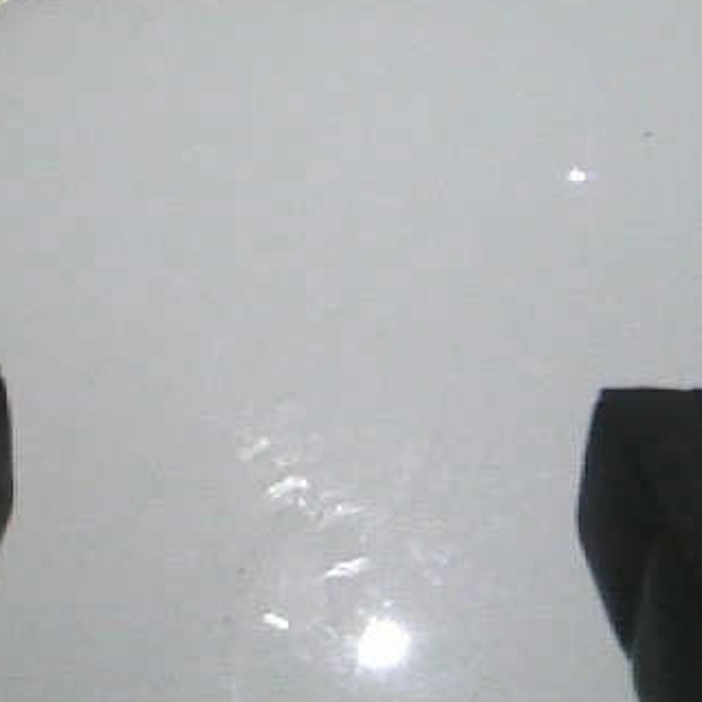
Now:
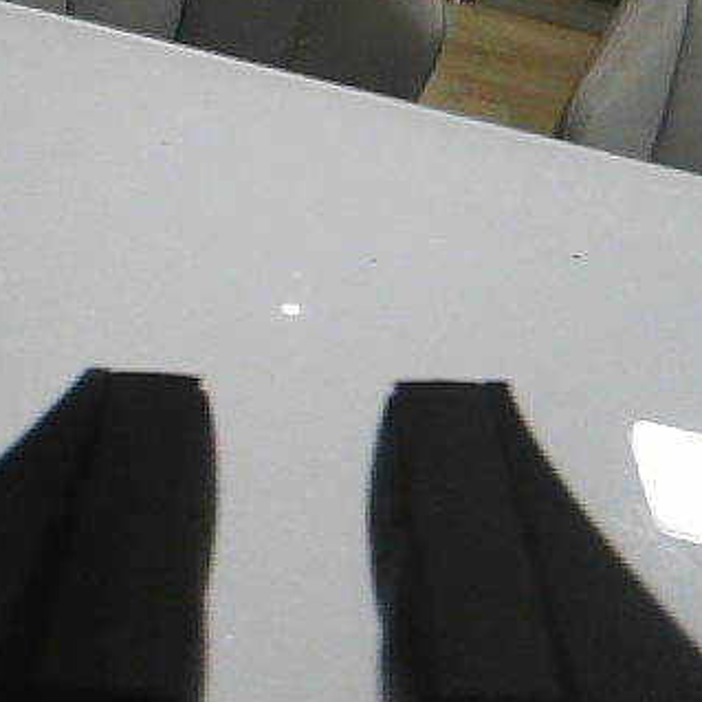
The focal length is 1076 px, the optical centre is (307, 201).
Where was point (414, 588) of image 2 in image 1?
on the gripper
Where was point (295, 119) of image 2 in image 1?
[520, 4]
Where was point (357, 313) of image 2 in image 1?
[642, 197]
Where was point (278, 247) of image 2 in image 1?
[536, 148]
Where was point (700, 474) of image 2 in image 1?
out of view
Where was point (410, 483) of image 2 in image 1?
on the gripper
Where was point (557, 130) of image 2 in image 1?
out of view
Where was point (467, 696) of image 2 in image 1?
on the gripper
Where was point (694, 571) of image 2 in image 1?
out of view
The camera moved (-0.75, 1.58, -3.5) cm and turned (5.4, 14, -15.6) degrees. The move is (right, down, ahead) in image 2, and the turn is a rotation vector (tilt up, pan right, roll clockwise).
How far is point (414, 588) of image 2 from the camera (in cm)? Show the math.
Same point in image 1: it moves with the camera, so can't triangulate
Depth: about 8.0 cm
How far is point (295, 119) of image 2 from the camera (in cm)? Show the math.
Same point in image 1: (520, 4)
Lens distortion: small
With the camera's turn undone = (520, 4) rotated by (-5.4, -14, 15.6) degrees = (286, 137)
Disparity in y = 137 - 119 = 18 px
Pixels from centre = 137 - 201 = -64 px
Depth = (focal length * move down - pixels from centre * move ahead) / disparity = (1076 * 1.58 - (-64) * (-3.5)) / 18 = (1700.08 - 224) / 18 = 1476.08 / 18 = 82.0 cm
